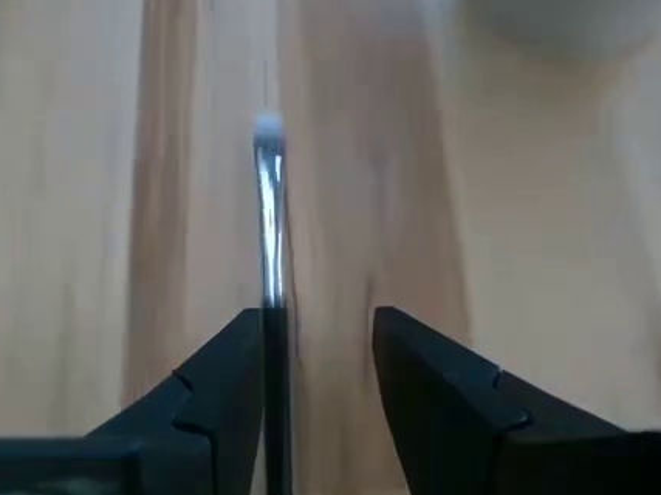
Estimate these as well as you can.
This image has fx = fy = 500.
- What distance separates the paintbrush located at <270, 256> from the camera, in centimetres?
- That's 13.2 cm.
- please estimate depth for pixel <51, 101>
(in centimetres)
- Approximately 15.1 cm.
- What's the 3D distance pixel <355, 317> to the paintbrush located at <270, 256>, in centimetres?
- Just about 2.7 cm.
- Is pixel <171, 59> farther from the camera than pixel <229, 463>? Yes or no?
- Yes.
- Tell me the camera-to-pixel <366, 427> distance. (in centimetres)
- Roughly 12.0 cm from the viewpoint.
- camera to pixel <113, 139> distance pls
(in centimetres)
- The camera is 14.6 cm from pixel <113, 139>.
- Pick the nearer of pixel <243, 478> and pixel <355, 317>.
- Pixel <243, 478> is closer to the camera.
